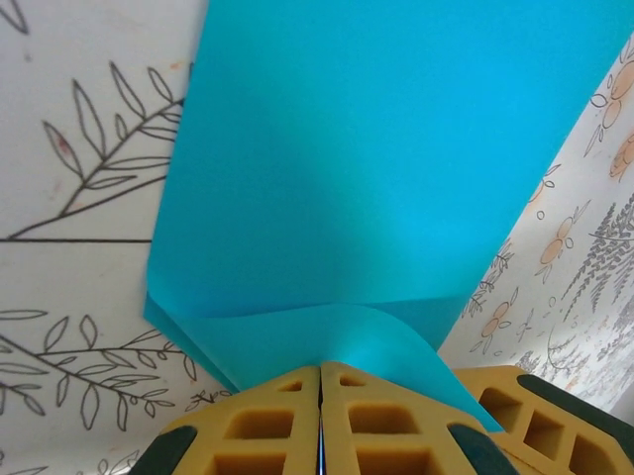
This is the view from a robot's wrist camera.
Do you know how far the fingertips are from the paper at (376, 158), in centimetres? Digits only.
5.4
